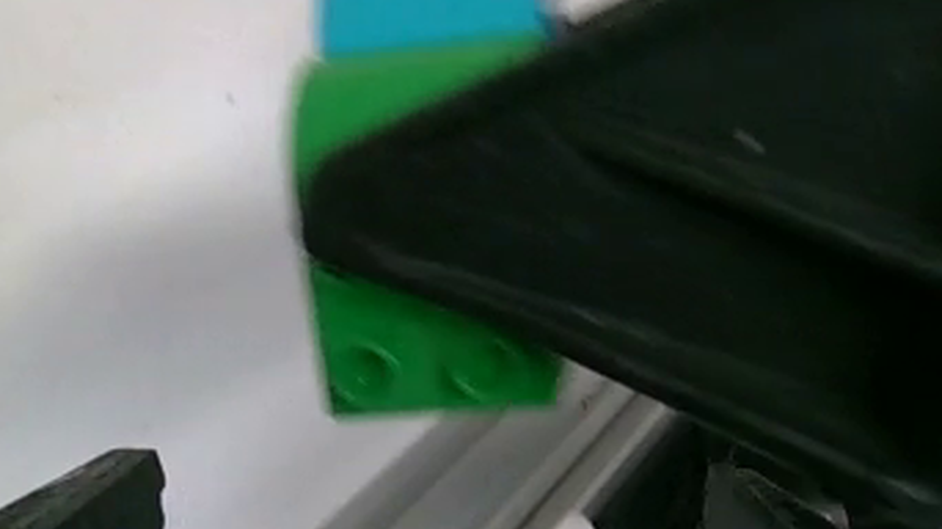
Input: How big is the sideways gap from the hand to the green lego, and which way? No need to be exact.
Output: Left by 3 mm
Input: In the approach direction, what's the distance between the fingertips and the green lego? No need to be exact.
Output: 6 mm
